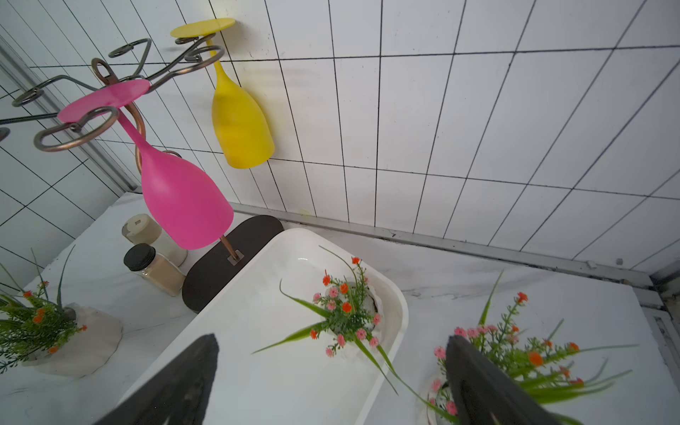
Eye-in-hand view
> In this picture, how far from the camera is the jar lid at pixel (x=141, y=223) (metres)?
Around 0.426 metres.
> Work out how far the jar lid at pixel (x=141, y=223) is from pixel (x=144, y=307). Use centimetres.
I get 15.1 centimetres.
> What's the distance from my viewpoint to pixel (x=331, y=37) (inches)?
Somewhere near 11.1 inches.
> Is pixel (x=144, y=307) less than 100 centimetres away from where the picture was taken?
Yes
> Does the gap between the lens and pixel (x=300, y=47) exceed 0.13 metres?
Yes
